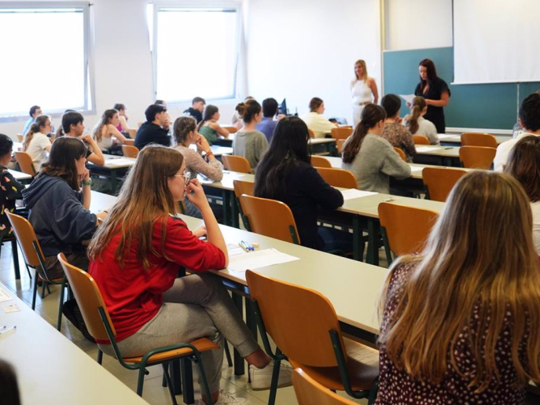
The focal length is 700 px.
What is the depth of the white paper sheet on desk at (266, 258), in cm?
296.1
